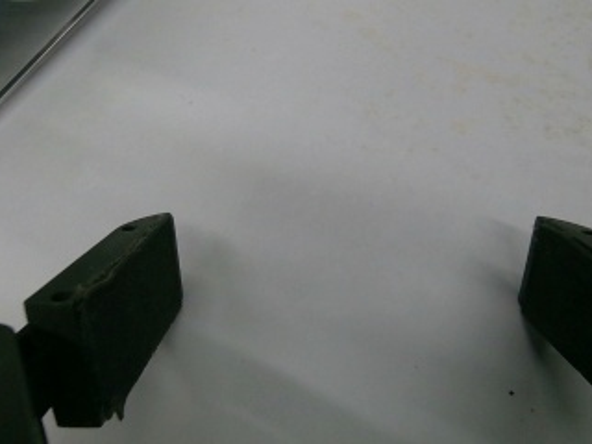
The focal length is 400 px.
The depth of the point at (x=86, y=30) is 6.8 inches.
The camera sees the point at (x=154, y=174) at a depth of 5.5 inches.
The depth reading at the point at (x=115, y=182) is 5.5 inches.
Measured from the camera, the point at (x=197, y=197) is 5.3 inches away.
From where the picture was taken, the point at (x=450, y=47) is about 6.1 inches away.
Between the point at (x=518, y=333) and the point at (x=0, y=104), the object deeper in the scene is the point at (x=0, y=104).
